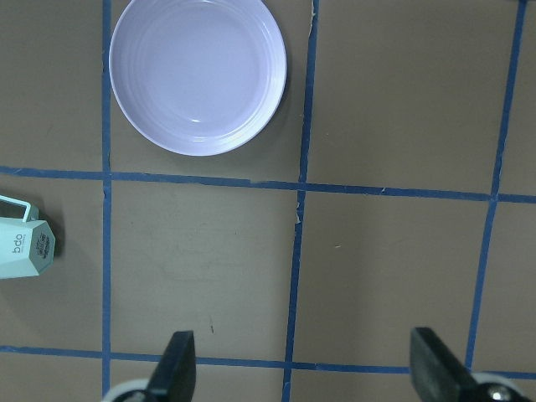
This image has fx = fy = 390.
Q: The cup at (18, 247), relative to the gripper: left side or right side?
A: left
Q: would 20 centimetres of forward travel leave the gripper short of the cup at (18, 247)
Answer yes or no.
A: yes
